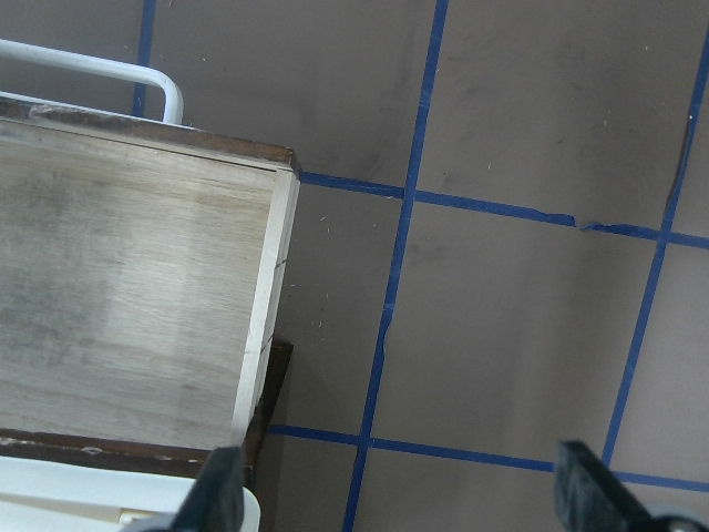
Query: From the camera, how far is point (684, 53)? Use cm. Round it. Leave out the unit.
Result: 44
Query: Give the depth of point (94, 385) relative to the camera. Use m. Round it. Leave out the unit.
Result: 0.35
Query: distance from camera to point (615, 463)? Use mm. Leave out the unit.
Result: 507
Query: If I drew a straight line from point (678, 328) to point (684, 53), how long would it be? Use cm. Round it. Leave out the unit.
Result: 25
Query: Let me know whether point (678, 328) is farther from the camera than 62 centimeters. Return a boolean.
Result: False
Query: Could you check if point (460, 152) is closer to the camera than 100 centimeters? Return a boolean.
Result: True
